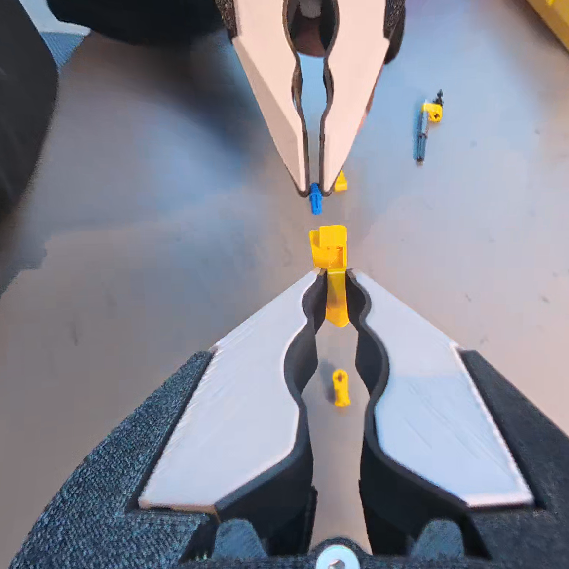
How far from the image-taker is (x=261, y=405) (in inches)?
3.16

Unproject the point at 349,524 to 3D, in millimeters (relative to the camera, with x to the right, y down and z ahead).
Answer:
(28, 100, 156)

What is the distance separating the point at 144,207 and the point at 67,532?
225 millimetres

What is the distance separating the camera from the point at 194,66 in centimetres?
34.2

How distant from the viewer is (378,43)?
0.535 feet

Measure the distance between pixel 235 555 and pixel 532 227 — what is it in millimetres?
248

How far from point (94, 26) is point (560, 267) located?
0.402 metres

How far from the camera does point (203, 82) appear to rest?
330 millimetres

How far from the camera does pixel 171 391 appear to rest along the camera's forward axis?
8.7 centimetres

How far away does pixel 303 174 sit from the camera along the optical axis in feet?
0.570

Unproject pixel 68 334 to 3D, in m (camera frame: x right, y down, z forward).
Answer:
(-0.107, 0.027, 0.220)

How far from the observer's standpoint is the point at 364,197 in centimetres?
25.3

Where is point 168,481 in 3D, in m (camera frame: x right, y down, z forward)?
(-0.019, 0.033, 0.068)

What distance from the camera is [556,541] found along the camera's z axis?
0.050 metres

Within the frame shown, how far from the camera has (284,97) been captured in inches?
6.61
